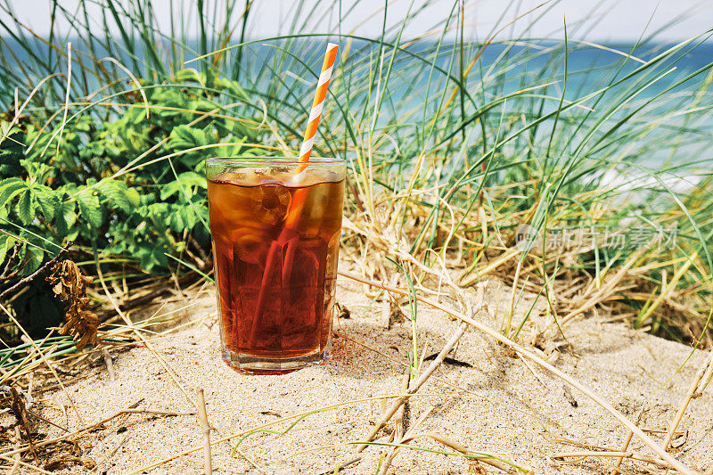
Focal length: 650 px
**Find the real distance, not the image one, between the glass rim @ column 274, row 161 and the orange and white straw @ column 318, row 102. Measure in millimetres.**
46 mm.

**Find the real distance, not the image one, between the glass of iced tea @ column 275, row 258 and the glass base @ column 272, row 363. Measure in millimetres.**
68 mm.

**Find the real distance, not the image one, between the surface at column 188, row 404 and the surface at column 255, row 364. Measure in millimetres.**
48 mm.

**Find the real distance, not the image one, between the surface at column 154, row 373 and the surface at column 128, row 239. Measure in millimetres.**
152 mm.

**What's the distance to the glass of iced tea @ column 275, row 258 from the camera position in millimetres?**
401 mm.

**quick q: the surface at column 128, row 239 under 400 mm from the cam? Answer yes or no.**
No.

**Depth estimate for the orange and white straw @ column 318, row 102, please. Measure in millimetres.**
399 mm.

